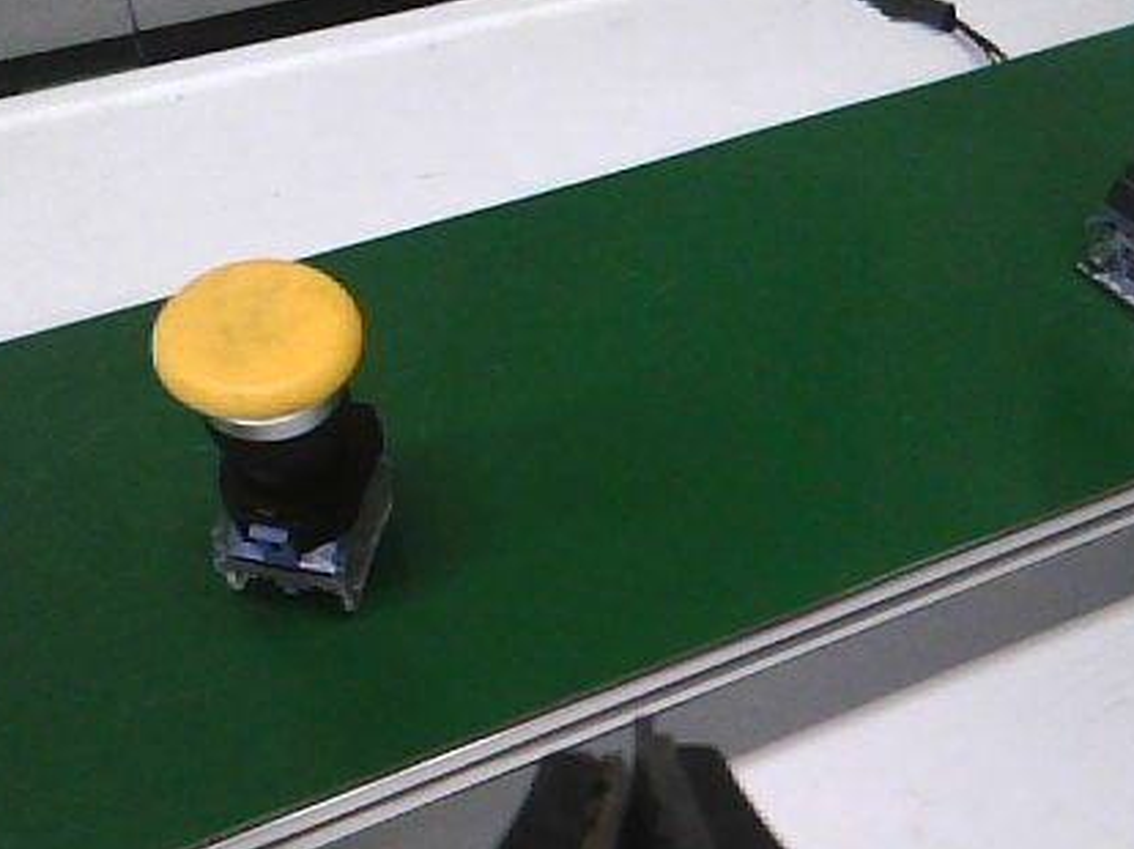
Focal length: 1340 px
How wide should I open the fingers to get around the yellow-capped button? Report lengths in metres. A rough figure will do. Just the number.
0.04
What depth does the camera see the yellow-capped button at? Report lengths in metres. A rough figure will do. Just the number.
0.24
